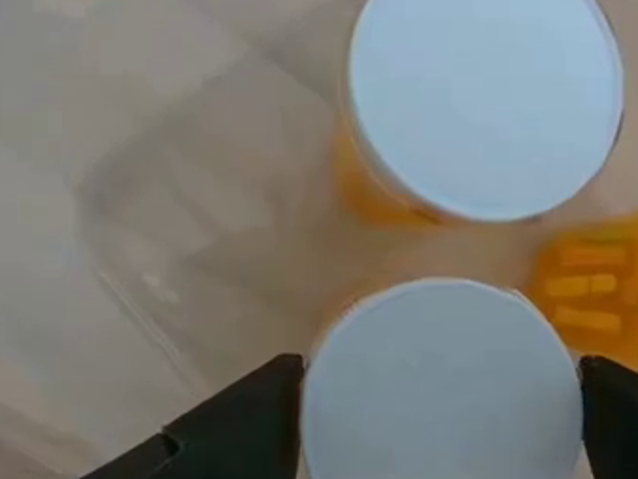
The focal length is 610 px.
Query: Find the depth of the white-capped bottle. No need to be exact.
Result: 4 in.
